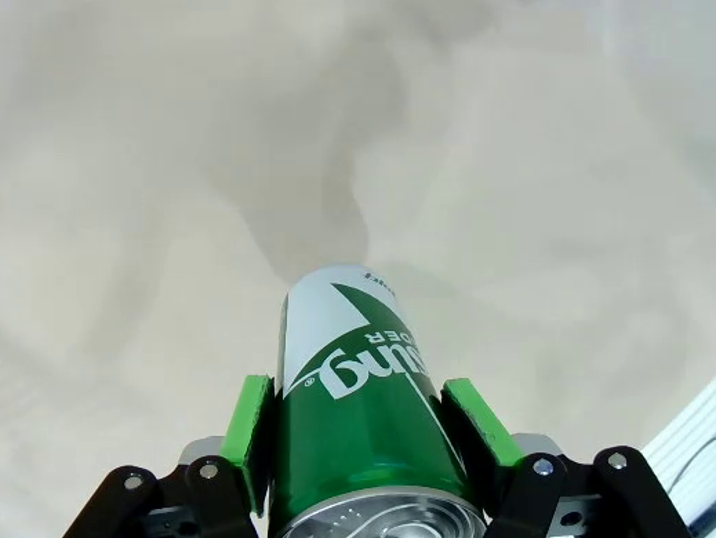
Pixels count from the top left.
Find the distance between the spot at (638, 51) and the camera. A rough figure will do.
23 centimetres
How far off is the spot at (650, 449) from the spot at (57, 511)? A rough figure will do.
66 centimetres
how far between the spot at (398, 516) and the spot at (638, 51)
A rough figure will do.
26 centimetres
